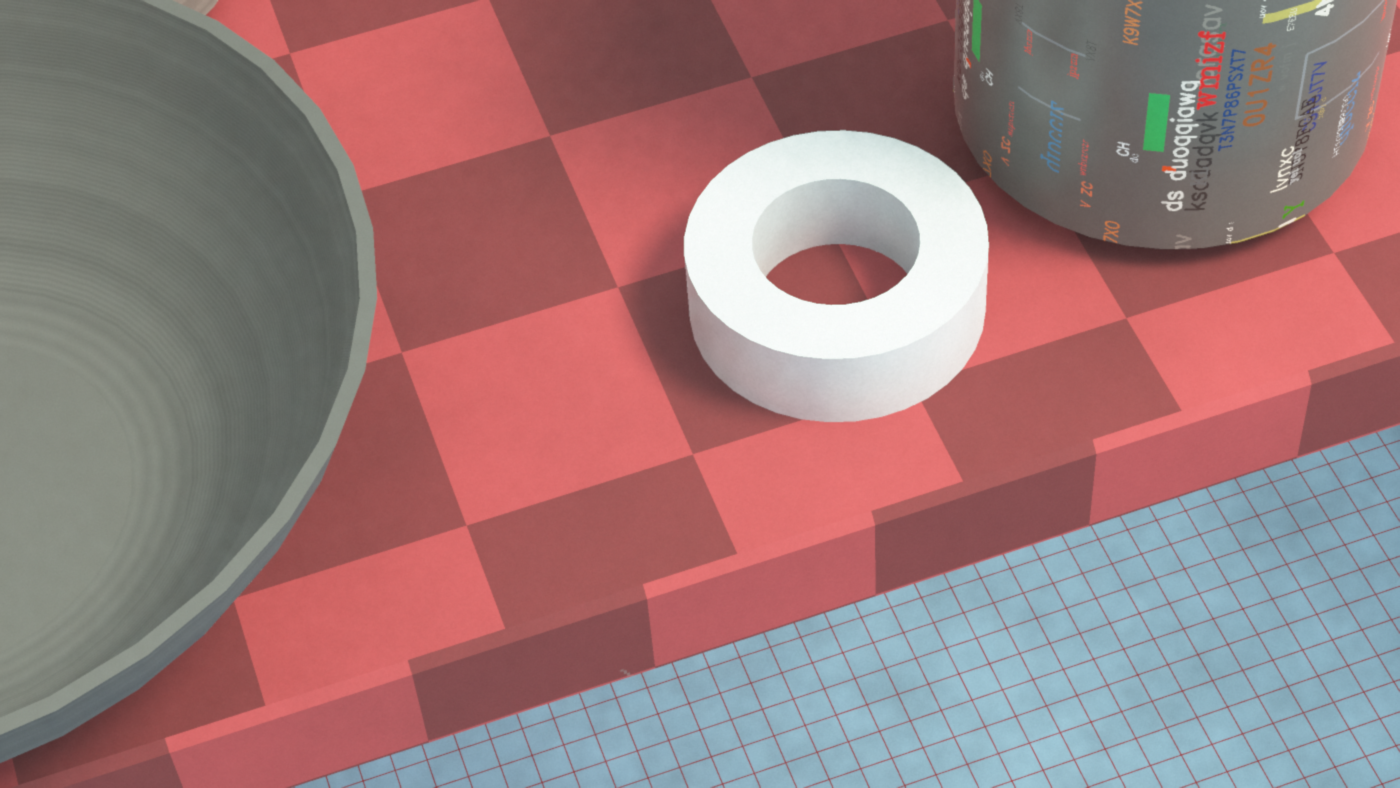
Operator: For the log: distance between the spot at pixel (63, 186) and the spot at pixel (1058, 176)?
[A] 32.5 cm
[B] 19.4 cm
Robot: B
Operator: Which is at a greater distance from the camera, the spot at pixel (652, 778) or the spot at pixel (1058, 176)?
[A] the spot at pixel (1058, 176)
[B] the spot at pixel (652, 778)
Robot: B
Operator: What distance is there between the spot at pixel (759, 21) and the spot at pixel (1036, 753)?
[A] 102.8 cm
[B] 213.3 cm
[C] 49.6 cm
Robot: A
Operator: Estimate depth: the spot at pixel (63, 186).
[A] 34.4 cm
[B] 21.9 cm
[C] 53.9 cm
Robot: C
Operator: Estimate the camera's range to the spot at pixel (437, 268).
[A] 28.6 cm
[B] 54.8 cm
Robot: B
